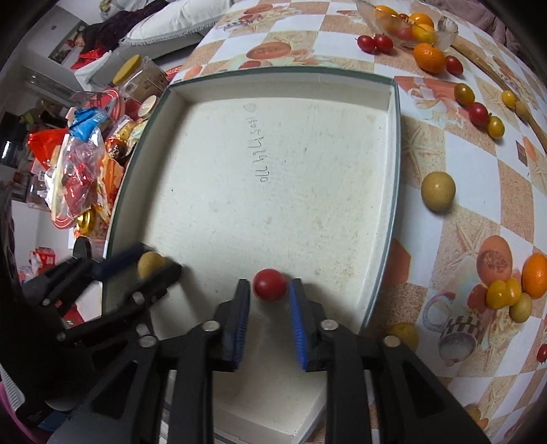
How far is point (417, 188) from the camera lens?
117 mm

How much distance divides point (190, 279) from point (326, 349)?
12.2cm

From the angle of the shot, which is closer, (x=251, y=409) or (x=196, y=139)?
(x=251, y=409)

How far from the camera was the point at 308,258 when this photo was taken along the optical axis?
132 millimetres

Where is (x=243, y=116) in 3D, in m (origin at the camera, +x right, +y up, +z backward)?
(-0.022, 0.102, -0.162)

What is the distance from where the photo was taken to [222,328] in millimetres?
76

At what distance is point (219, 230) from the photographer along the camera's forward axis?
0.502 ft

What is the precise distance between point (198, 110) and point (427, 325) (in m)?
0.272

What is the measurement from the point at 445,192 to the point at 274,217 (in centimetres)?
11.6

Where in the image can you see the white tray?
(390, 178)

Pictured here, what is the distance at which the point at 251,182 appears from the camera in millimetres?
150

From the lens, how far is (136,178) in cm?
17.1

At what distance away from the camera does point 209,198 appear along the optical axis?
0.159 metres

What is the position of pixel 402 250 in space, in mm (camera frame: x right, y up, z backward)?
(87, -11, -117)

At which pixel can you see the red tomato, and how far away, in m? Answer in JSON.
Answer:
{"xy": [269, 284], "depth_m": 0.116}

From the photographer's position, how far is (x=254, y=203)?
147 millimetres

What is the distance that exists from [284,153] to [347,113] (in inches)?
2.39

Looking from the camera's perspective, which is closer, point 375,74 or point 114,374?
point 114,374
